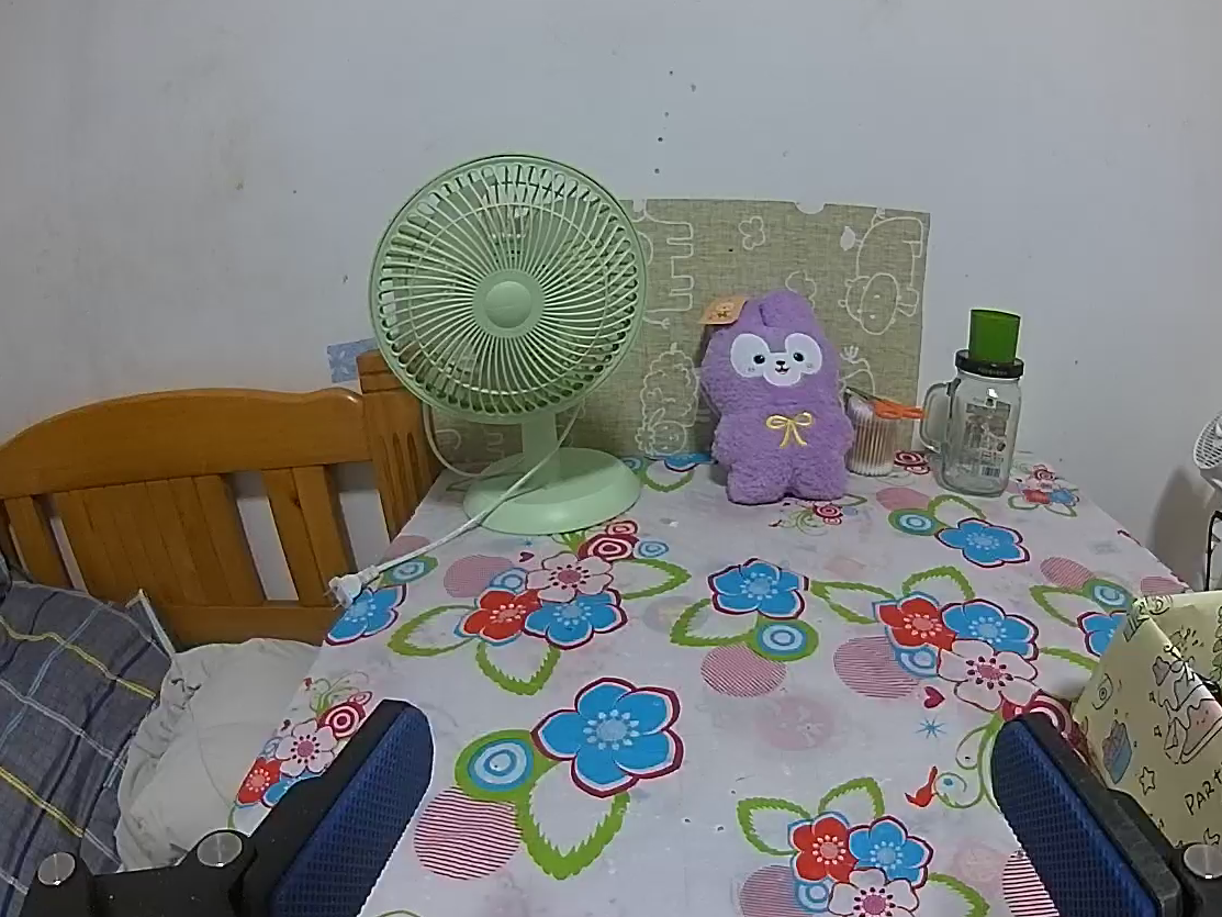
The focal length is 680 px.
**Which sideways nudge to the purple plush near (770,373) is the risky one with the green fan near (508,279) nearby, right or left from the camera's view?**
Left.

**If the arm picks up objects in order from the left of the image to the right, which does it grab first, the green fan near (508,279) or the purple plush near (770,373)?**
The green fan.

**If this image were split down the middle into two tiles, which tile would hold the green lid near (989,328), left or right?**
Right.

